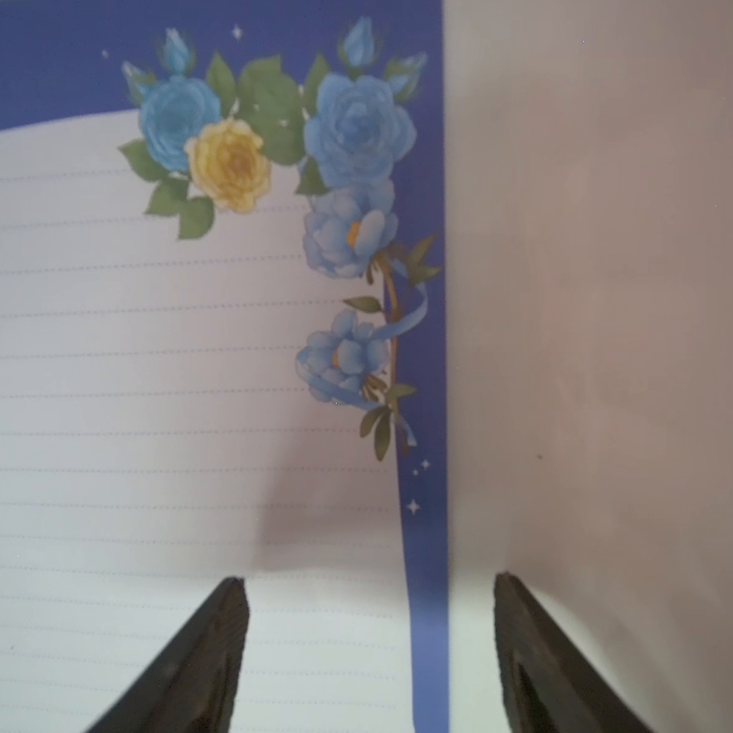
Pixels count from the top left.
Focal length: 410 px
the close stationery paper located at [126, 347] left-right relation to gripper	Left
the close stationery paper distance along gripper axis	0.03 meters
Image up/down needed from the tool axis for the close stationery paper	Up
